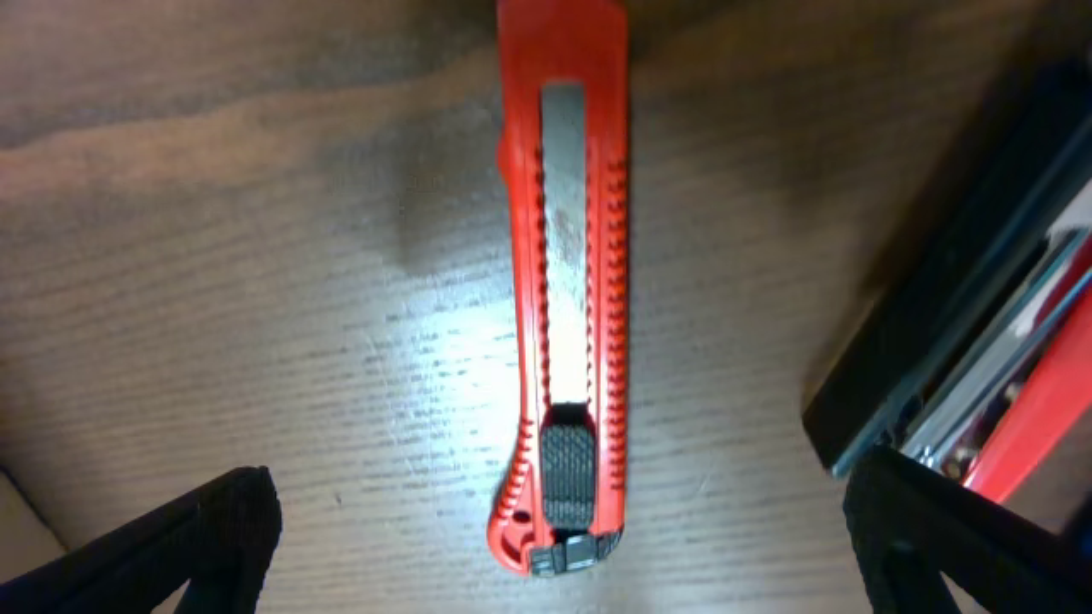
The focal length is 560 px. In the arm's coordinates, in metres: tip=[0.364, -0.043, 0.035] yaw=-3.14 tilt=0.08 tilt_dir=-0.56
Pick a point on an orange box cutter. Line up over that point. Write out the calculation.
Orange box cutter: at (558, 509)
Where the gripper would land: (552, 385)
Gap right in the picture ~ 0.002 m
Gap up in the picture ~ -0.036 m
Picture right, in the arm's axes = (cos(yaw), sin(yaw)) = (cos(-3.14), sin(-3.14)) = (-1.000, -0.002)
Picture up, in the arm's axes = (-sin(yaw), cos(yaw)) = (0.002, -1.000)
Move = gap right * picture right + gap up * picture up = 0.002 * (-1.000, -0.002) + (-0.036) * (0.002, -1.000) = (-0.002, 0.036) m
New position = tip + move = (0.364, -0.043) + (-0.002, 0.036) = (0.362, -0.007) m
Distance to move = sqrt((-0.002)**2 + 0.036**2) = 0.036 m
Lined up to begin with (within 0.02 m)? 0.036 >= 0.02, so no
